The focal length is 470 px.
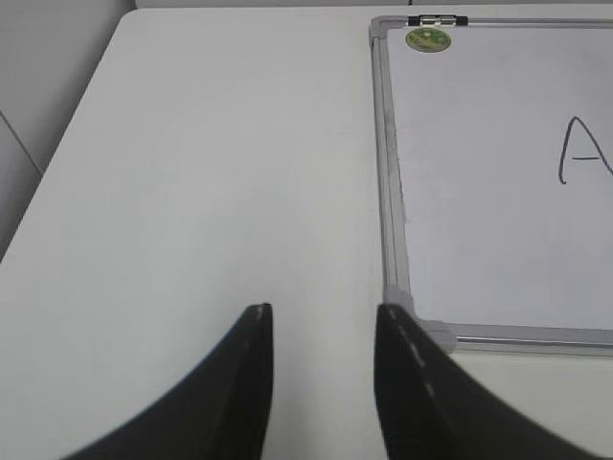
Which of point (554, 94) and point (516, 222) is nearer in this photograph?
point (516, 222)

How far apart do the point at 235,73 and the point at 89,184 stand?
21.5cm

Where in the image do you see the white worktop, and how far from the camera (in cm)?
[192,172], 46.7 cm

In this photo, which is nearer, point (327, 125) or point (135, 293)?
point (135, 293)

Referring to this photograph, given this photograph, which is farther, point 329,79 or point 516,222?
point 329,79

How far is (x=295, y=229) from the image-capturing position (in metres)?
0.420

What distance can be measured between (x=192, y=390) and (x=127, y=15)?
0.689m

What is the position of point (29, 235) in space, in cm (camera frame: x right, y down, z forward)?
(-24.8, 1.9, 42.5)

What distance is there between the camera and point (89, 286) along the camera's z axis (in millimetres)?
390

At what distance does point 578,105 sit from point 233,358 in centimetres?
53.3

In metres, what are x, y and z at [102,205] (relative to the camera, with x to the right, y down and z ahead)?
(-0.191, -0.008, 0.444)

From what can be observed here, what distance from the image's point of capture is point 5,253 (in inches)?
17.62

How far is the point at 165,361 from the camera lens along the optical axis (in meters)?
0.349

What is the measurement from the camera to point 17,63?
459 millimetres

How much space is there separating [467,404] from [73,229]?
16.70 inches

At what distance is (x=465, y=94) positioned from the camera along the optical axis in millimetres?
524

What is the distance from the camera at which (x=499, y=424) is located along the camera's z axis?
0.070m

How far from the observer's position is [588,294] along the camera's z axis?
0.369 m
